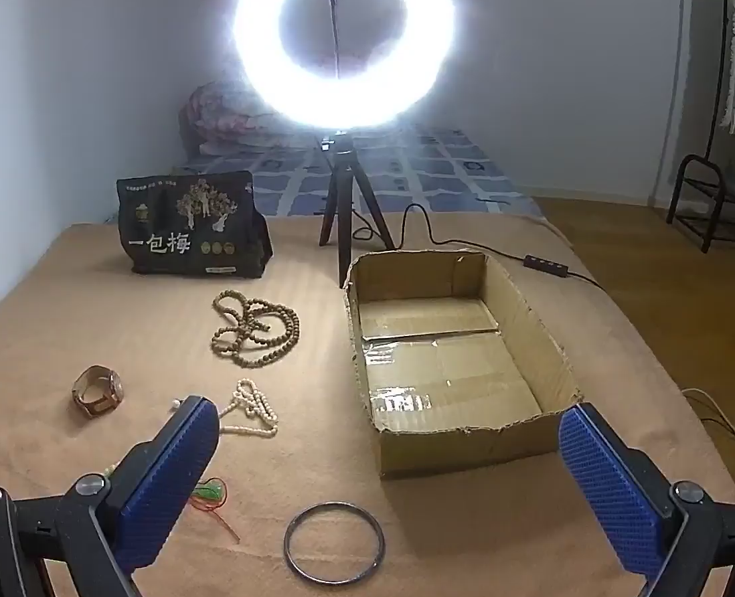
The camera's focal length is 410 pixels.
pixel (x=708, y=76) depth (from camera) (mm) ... 1353
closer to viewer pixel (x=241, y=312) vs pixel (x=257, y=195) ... pixel (x=241, y=312)
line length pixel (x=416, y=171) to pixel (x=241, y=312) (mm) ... 701
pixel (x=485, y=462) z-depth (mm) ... 298
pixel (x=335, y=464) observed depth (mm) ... 312
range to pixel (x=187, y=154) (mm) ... 1227
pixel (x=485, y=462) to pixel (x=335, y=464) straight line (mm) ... 119
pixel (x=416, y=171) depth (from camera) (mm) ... 1028
